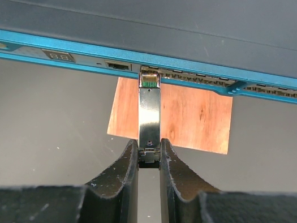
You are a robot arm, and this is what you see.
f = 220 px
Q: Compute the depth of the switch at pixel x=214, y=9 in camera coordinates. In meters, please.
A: About 0.117 m
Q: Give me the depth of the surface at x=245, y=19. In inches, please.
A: About 4.6 in
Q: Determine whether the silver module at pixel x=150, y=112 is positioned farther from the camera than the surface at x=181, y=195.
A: Yes
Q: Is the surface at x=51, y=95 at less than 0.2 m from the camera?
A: No
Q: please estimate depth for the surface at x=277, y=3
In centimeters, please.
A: About 12.0 cm
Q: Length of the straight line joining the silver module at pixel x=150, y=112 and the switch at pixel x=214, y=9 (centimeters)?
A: About 6.9 cm
